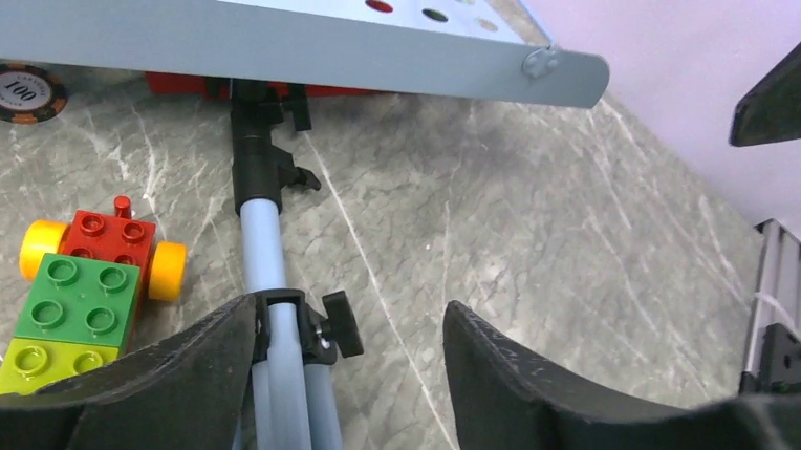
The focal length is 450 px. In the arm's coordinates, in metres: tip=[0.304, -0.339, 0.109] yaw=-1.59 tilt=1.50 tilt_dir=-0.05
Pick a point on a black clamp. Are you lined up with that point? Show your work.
Black clamp: pixel (327, 333)
Going straight down, the gripper lands at: (309, 356)
Gap right in the image ≈ 0.009 m
Gap up in the image ≈ 0.015 m
Image right, in the arm's axes = (cos(yaw), sin(yaw)) = (cos(-1.59), sin(-1.59)) = (-0.019, -1.000)
Image up, in the arm's axes = (-sin(yaw), cos(yaw)) = (1.000, -0.019)
Move = gap right × image right + gap up × image up = 0.009 × (-0.019, -1.000) + 0.015 × (1.000, -0.019) = (0.015, -0.009) m
Goal = tip + move = (0.304, -0.339) + (0.015, -0.009) = (0.319, -0.348) m
Length of the move = √(0.015² + (-0.009)²) = 0.017 m
Lined up (within 0.02 m)? 0.017 < 0.02, so yes
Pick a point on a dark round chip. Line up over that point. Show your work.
Dark round chip: pixel (18, 91)
Going straight down, the gripper lands at: (309, 356)
Gap right in the image ≈ -0.161 m
Gap up in the image ≈ 0.131 m
Image right, in the arm's axes = (cos(yaw), sin(yaw)) = (cos(-1.59), sin(-1.59)) = (-0.019, -1.000)
Image up, in the arm's axes = (-sin(yaw), cos(yaw)) = (1.000, -0.019)
Move = gap right × image right + gap up × image up = -0.161 × (-0.019, -1.000) + 0.131 × (1.000, -0.019) = (0.134, 0.159) m
Goal = tip + move = (0.304, -0.339) + (0.134, 0.159) = (0.438, -0.180) m
Length of the move = √(0.134² + 0.159²) = 0.208 m
Lined up before moving (within 0.02 m)? 0.208 ≥ 0.02, so no
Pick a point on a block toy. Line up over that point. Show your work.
Block toy: pixel (95, 266)
Going straight down, the gripper lands at: (309, 356)
Gap right in the image ≈ -0.085 m
Gap up in the image ≈ 0.019 m
Image right, in the arm's axes = (cos(yaw), sin(yaw)) = (cos(-1.59), sin(-1.59)) = (-0.019, -1.000)
Image up, in the arm's axes = (-sin(yaw), cos(yaw)) = (1.000, -0.019)
Move = gap right × image right + gap up × image up = -0.085 × (-0.019, -1.000) + 0.019 × (1.000, -0.019) = (0.021, 0.085) m
Goal = tip + move = (0.304, -0.339) + (0.021, 0.085) = (0.325, -0.254) m
Length of the move = √(0.021² + 0.085²) = 0.088 m
Lined up before moving (within 0.02 m)? 0.088 ≥ 0.02, so no
